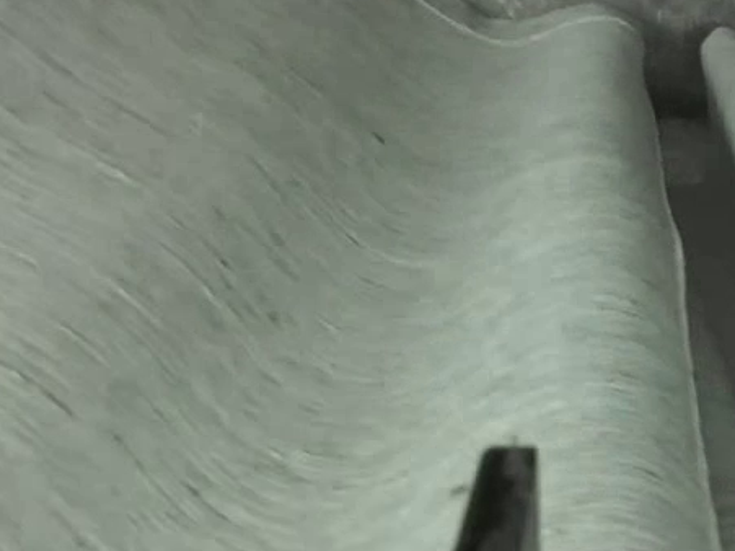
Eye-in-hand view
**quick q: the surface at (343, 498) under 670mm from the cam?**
yes

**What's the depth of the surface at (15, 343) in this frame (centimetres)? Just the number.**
45.3

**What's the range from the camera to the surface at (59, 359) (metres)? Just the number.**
0.456

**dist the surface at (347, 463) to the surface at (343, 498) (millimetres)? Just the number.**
24

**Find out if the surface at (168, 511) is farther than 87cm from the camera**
no

